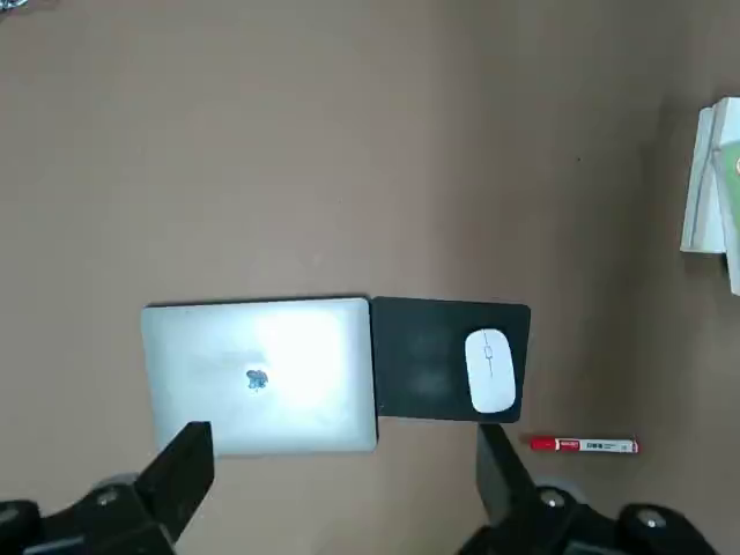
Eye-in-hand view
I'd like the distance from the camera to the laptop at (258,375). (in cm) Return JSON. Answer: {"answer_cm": 59.8}
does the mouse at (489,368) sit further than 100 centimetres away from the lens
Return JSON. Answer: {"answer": false}
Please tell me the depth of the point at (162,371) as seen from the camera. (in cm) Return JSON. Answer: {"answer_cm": 60.5}
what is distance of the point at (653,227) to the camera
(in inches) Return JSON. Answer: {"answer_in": 22.1}
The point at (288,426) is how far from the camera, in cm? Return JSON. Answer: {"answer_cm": 60.7}
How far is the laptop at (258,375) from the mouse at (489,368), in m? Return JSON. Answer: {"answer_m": 0.302}
